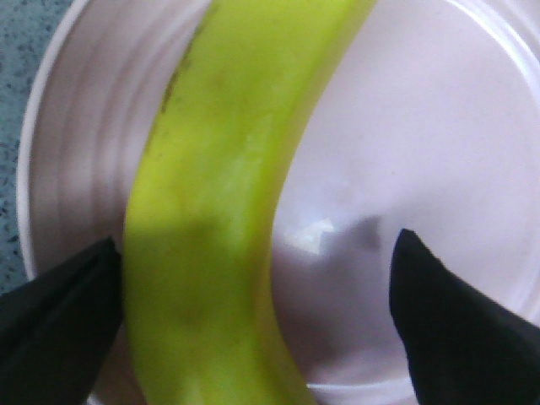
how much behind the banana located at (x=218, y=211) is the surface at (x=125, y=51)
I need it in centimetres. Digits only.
2.4
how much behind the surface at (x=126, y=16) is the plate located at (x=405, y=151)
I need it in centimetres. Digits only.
2.9
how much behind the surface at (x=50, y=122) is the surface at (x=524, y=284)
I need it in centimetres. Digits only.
3.7
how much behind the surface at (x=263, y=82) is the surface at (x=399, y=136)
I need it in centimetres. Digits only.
5.0
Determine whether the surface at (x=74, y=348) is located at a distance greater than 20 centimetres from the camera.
no
